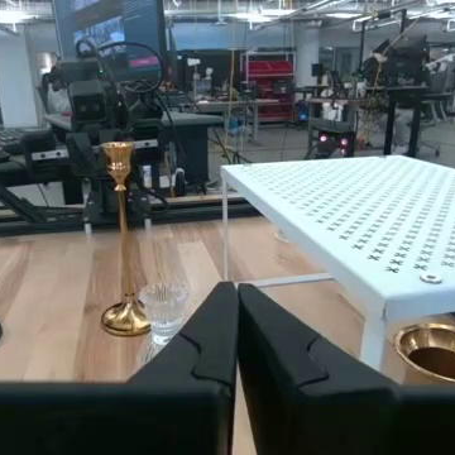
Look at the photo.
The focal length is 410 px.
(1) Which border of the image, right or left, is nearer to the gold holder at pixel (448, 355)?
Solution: right
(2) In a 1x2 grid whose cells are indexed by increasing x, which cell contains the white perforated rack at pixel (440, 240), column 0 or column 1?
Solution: column 1
